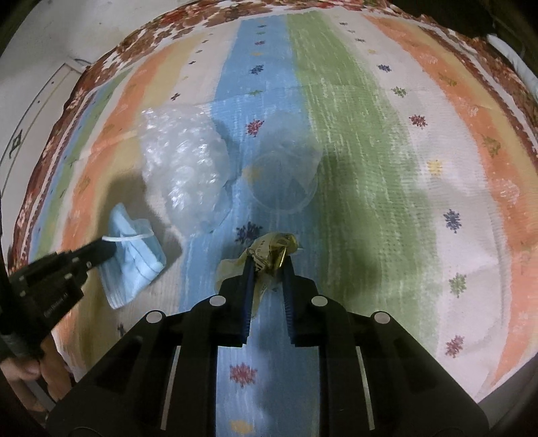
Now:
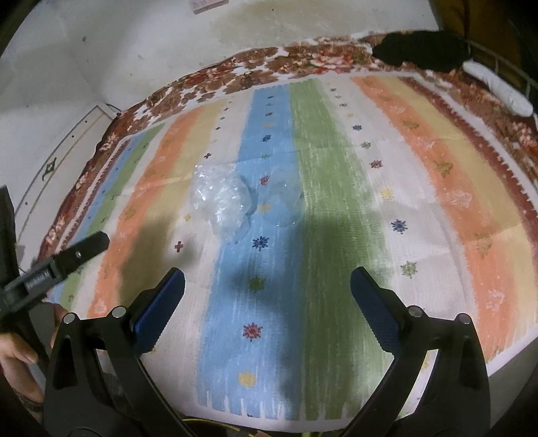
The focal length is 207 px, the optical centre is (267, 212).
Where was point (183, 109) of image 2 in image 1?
[154, 49]
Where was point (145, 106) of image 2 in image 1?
[116, 53]
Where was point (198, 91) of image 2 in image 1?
[174, 28]
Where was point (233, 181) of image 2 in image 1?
[201, 131]
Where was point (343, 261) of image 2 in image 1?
[383, 275]
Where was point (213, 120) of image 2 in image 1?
[187, 55]
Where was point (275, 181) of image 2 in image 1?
[272, 129]
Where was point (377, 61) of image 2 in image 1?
[392, 6]
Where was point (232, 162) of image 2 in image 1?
[204, 103]
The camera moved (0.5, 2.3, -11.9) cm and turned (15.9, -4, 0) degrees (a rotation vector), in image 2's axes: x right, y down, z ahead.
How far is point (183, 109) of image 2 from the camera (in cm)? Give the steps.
Match in image 1: (154, 49)
Lens distortion: too large to triangulate
Estimated depth ≈ 73.5 cm
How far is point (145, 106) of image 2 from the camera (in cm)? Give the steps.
Match in image 1: (116, 53)
Lens distortion: too large to triangulate
Estimated depth ≈ 92.3 cm
